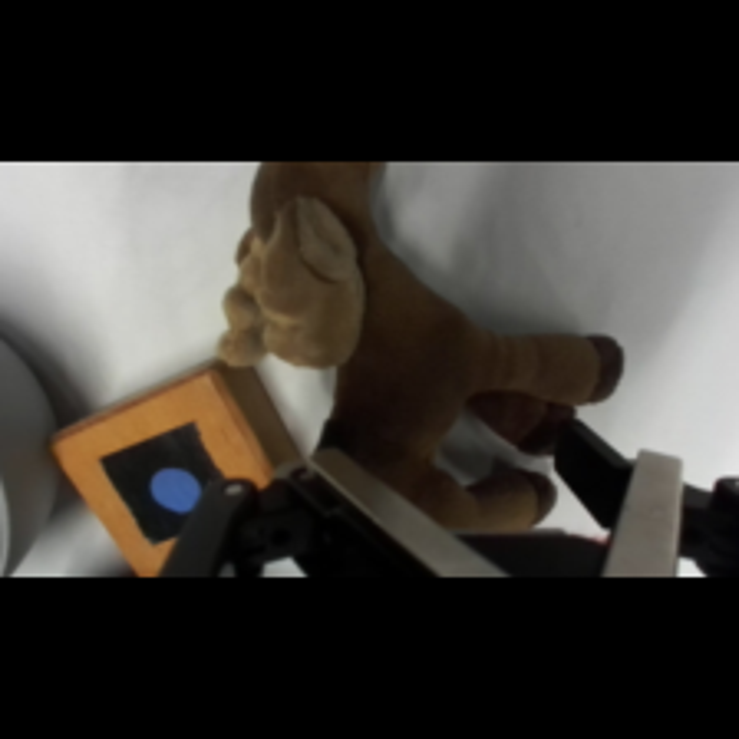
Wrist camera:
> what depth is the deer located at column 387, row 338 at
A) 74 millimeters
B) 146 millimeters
B) 146 millimeters
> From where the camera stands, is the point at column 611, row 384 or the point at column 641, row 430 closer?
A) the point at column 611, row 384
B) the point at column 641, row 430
A) the point at column 611, row 384
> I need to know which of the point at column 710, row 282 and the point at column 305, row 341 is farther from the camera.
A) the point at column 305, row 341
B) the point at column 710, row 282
B) the point at column 710, row 282
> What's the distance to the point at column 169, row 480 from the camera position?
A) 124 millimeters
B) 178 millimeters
B) 178 millimeters
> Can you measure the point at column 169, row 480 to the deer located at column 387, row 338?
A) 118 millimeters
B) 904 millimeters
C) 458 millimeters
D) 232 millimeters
A) 118 millimeters
